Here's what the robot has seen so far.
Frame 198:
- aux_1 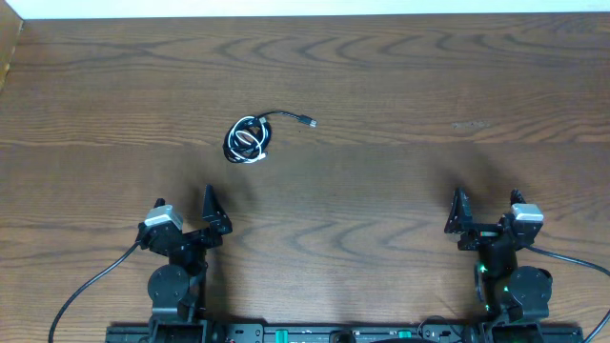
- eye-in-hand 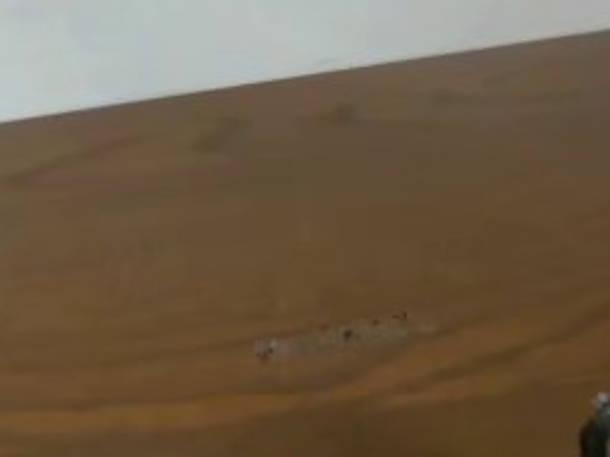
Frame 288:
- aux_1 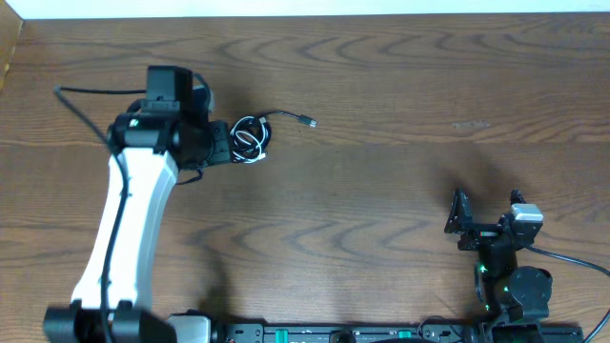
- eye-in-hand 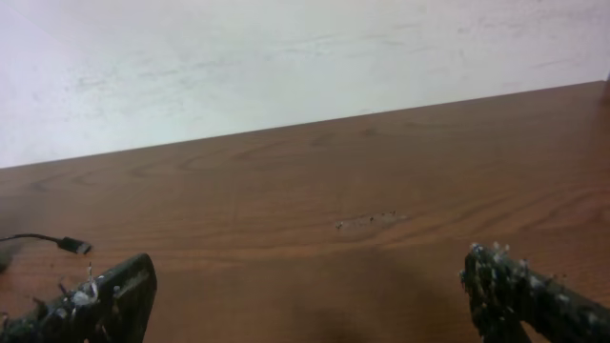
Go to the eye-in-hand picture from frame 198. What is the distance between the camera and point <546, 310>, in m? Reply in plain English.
Looks like 0.370 m.
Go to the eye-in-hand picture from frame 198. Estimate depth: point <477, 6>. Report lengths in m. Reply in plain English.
It's 0.598 m away.
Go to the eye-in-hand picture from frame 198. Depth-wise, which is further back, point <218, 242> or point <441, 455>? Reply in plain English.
That's point <218, 242>.
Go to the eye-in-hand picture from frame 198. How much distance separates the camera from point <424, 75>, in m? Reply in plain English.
0.592 m.
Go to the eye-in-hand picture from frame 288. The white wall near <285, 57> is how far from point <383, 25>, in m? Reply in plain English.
Just about 0.174 m.
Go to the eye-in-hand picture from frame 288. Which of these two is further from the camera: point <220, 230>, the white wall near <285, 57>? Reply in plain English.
I'd go with the white wall near <285, 57>.
